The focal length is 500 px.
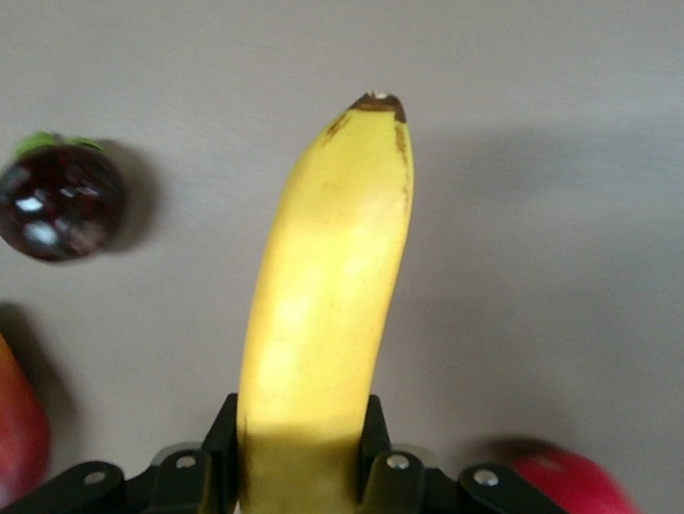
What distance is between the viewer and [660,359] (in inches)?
10.83

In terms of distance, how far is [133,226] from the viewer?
0.275 meters

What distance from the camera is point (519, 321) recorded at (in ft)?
0.902

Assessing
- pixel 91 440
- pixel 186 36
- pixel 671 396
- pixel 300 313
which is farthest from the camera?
pixel 91 440

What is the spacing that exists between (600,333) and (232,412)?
21.5 cm

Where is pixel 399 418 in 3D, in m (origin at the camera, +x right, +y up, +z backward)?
(0.033, -0.093, -0.287)

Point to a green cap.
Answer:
[39,142]

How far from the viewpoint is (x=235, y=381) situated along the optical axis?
0.288 metres

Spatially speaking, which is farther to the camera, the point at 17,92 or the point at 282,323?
the point at 17,92

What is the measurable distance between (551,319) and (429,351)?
0.069 metres

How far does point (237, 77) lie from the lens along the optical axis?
0.259m

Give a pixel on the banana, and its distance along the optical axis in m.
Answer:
(323, 323), 0.124 m

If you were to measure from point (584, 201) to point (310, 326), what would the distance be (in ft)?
0.655

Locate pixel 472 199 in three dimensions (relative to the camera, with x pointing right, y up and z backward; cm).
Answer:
(6.9, 3.1, -26.5)

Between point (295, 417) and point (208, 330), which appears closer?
point (295, 417)

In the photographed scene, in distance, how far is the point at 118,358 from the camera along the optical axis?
289 millimetres

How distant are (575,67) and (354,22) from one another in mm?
115

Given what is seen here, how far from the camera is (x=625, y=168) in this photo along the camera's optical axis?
25.9 cm

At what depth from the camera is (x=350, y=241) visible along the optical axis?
0.123m
